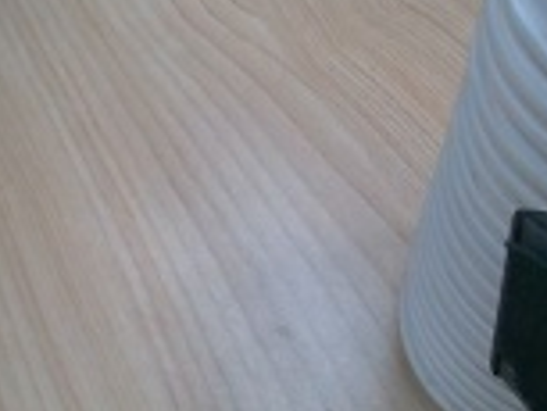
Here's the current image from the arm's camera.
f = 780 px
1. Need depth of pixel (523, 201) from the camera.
127 mm
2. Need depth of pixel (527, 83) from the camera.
116 mm
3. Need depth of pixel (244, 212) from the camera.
219 mm
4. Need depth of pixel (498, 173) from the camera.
130 mm
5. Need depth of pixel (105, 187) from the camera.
223 mm
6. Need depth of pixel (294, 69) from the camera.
254 mm
